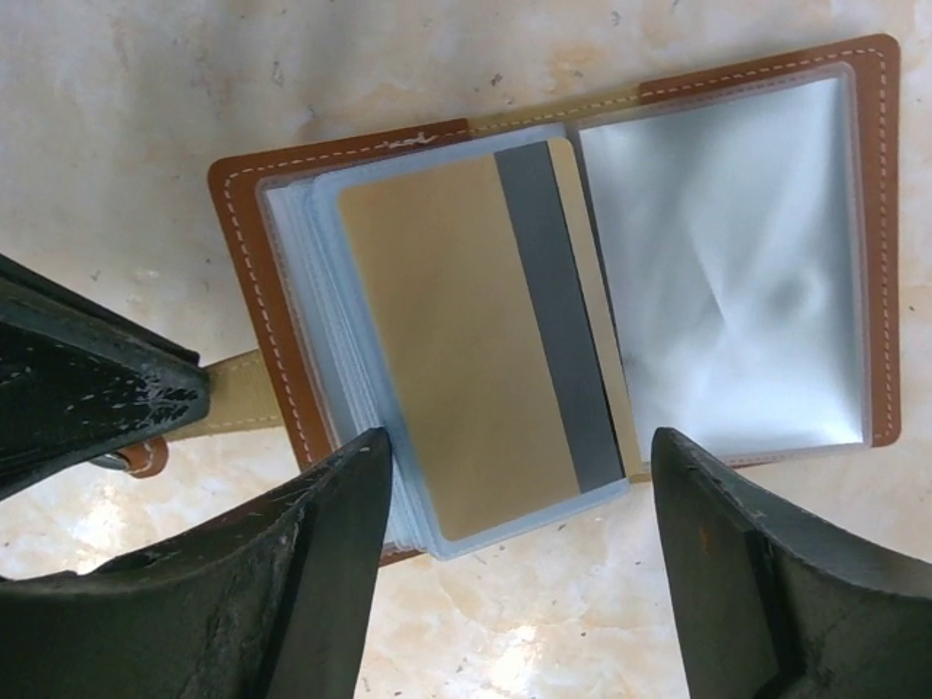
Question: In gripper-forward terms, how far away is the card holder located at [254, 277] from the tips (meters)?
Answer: 0.018 m.

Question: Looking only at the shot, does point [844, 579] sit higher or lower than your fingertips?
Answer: Lower.

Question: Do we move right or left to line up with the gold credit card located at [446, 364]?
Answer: Left.

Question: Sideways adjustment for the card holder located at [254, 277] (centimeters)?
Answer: 5.7 cm left.

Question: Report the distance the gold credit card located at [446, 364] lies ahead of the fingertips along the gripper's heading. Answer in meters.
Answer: 0.010 m.

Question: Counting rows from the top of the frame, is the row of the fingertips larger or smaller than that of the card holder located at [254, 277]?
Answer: Larger.

